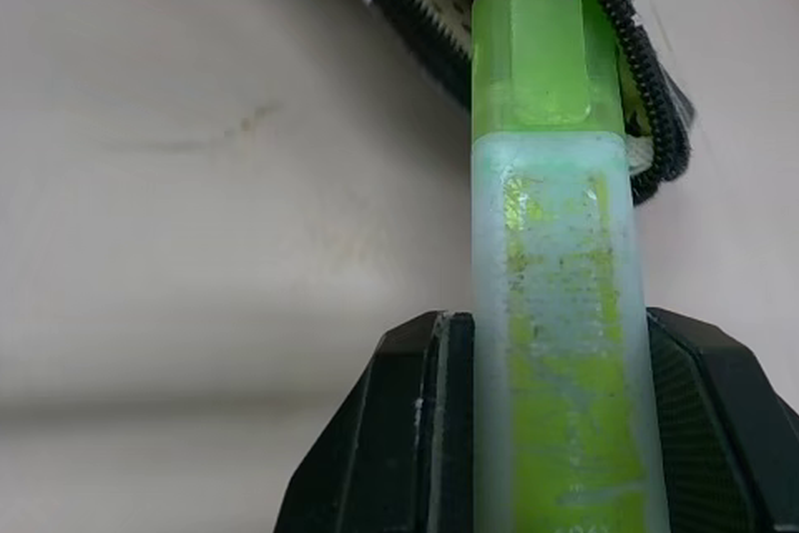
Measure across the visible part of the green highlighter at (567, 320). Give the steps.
Physical size ≈ 2.3 cm
Edge pixels: (476, 325), (644, 317)
Apparent size = √((644 − 476)² + (325 − 317)²) = 168 px
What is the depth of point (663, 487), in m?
0.080
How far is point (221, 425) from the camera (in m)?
0.129
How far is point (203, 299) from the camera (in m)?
0.137
